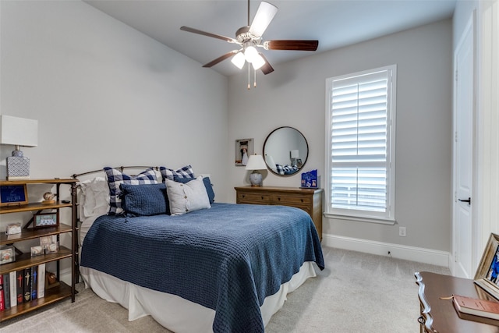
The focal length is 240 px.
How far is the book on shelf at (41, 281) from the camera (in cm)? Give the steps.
Edge pixels: (41, 264), (40, 298)
True span ≈ 29.1 cm
Span in the image = √((41 − 40)² + (298 − 264)²) = 34 px
Depth = focal length × true span / span in the image = 240 × 29.1 / 34 = 205.4 cm
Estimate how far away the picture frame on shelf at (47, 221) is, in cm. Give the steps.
Edge pixels: (33, 220), (58, 219)
True span ≈ 23.1 cm
Span in the image = √((58 − 33)² + (220 − 219)²) = 25 px
Depth = focal length × true span / span in the image = 240 × 23.1 / 25 = 221.8 cm
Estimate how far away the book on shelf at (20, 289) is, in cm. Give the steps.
Edge pixels: (20, 270), (20, 303)
True span ≈ 26.8 cm
Span in the image = 303 − 270 = 33 px
Depth = focal length × true span / span in the image = 240 × 26.8 / 33 = 194.9 cm
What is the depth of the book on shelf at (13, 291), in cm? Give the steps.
Edge pixels: (12, 271), (13, 306)
True span ≈ 27.6 cm
Span in the image = √((13 − 12)² + (306 − 271)²) = 35 px
Depth = focal length × true span / span in the image = 240 × 27.6 / 35 = 189.3 cm
